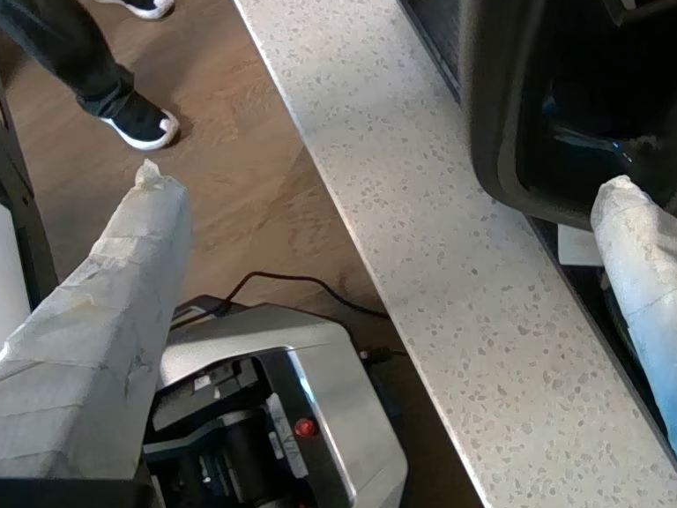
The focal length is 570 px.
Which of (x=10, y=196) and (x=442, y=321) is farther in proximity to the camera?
(x=10, y=196)

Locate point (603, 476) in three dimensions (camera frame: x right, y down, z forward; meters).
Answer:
(0.108, 0.090, 0.229)

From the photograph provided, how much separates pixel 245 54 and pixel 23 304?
1.28m

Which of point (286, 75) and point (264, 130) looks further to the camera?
point (264, 130)

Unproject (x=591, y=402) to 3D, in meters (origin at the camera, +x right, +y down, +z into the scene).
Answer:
(0.108, 0.063, 0.239)

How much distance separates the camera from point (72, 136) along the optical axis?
4.899 feet

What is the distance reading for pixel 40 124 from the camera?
1.54m

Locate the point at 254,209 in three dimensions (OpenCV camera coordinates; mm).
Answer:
(-195, -104, 1310)

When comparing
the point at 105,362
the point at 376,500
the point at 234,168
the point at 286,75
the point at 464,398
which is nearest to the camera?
the point at 105,362

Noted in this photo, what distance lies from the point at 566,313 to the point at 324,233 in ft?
3.28

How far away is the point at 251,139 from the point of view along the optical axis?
1379 millimetres

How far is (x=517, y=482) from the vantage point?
23.6cm

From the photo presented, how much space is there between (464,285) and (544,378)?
55 millimetres

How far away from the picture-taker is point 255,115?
4.602ft

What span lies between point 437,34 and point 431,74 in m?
0.03

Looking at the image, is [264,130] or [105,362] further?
[264,130]

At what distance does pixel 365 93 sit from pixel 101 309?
0.846 feet

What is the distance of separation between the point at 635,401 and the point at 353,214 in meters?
0.15

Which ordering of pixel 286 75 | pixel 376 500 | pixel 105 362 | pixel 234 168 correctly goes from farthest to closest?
pixel 234 168, pixel 376 500, pixel 286 75, pixel 105 362

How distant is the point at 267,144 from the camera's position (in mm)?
1363

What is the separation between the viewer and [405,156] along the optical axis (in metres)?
0.30

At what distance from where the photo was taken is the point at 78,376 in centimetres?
7.3

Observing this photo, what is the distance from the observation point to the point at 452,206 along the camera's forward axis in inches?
11.10
